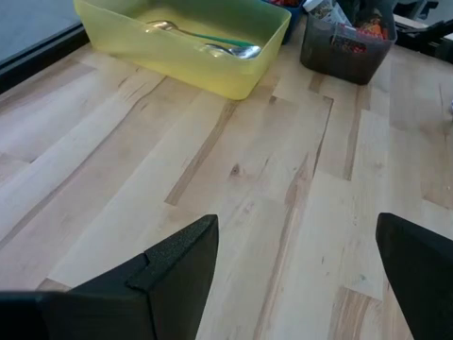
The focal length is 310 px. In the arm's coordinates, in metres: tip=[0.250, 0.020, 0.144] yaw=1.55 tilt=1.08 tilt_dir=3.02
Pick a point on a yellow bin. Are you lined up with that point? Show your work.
Yellow bin: at (176, 53)
Spot straight below the gripper: (245, 337)
Gap right in the image: about -0.111 m
Gap up in the image: about 0.309 m
Image right, in the arm's axes = (cos(yaw), sin(yaw)) = (cos(1.55), sin(1.55)) = (0.021, 1.000)
Image up, in the arm's axes = (-sin(yaw), cos(yaw)) = (-1.000, 0.021)
Move = gap right * image right + gap up * image up = -0.111 * (0.021, 1.000) + 0.309 * (-1.000, 0.021) = (-0.311, -0.105) m
Goal = tip + move = (0.250, 0.020) + (-0.311, -0.105) = (-0.061, -0.085) m
Distance to move = sqrt((-0.311)^2 + (-0.105)^2) = 0.328 m
Lined up (within 0.02 m)? 0.328 >= 0.02, so no
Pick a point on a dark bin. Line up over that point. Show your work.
Dark bin: at (351, 66)
Spot straight below the gripper: (245, 337)
Gap right in the image: about 0.142 m
Gap up in the image: about 0.386 m
Image right, in the arm's axes = (cos(yaw), sin(yaw)) = (cos(1.55), sin(1.55)) = (0.021, 1.000)
Image up, in the arm's axes = (-sin(yaw), cos(yaw)) = (-1.000, 0.021)
Move = gap right * image right + gap up * image up = 0.142 * (0.021, 1.000) + 0.386 * (-1.000, 0.021) = (-0.383, 0.150) m
Goal = tip + move = (0.250, 0.020) + (-0.383, 0.150) = (-0.133, 0.170) m
Distance to move = sqrt((-0.383)^2 + 0.150^2) = 0.411 m
Already lined up (within 0.02 m)? 0.411 >= 0.02, so no
